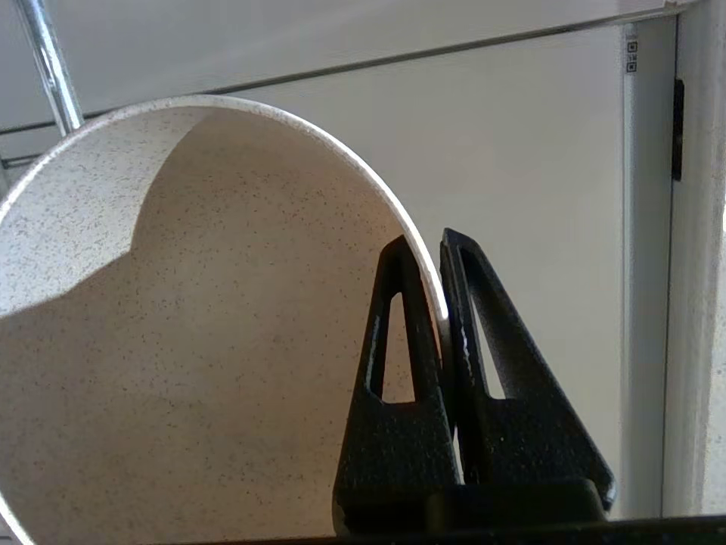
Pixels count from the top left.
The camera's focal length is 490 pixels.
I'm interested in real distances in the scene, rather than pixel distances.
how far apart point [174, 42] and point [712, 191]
Roughly 10.3 in.

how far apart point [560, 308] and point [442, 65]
Roughly 5.4 in.

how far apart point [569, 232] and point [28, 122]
Roughly 12.0 in.

